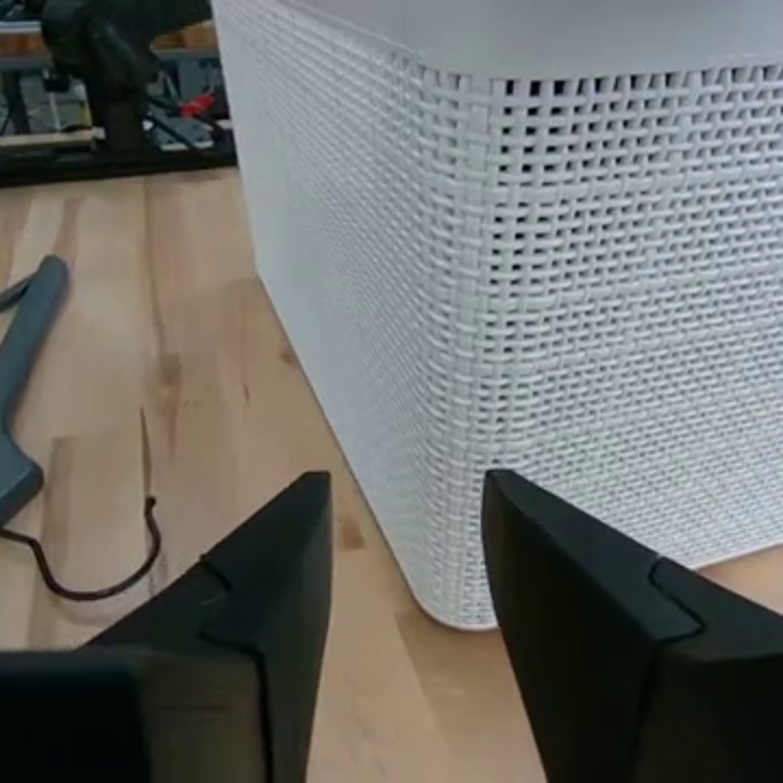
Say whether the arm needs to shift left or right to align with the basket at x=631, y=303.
Right

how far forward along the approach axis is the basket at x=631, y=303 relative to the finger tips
About 8.1 centimetres

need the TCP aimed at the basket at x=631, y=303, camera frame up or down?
Up

